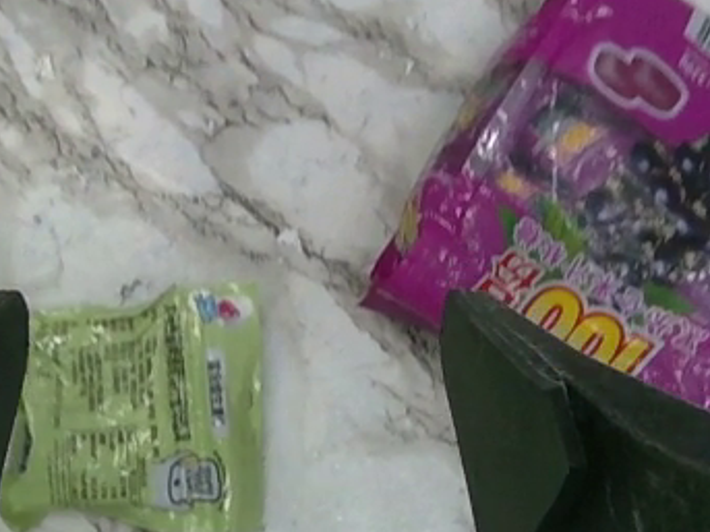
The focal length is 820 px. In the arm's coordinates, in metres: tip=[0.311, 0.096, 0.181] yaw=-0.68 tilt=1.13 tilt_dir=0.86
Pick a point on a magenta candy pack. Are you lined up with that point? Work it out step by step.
Magenta candy pack: pixel (642, 181)
Going straight down, the gripper lands at: (214, 360)
Gap right in the picture ≈ 0.145 m
Gap up in the picture ≈ 0.057 m
Picture right, in the arm's axes = (cos(yaw), sin(yaw)) = (cos(-0.68), sin(-0.68)) = (0.778, -0.629)
Picture up, in the arm's axes = (-sin(yaw), cos(yaw)) = (0.629, 0.778)
Move = gap right × picture right + gap up × picture up = 0.145 × (0.778, -0.629) + 0.057 × (0.629, 0.778) = (0.149, -0.047) m
Goal = tip + move = (0.311, 0.096) + (0.149, -0.047) = (0.460, 0.049) m
Distance to move = √(0.149² + (-0.047)²) = 0.156 m
Lined up (within 0.02 m)? 0.156 ≥ 0.02, so no
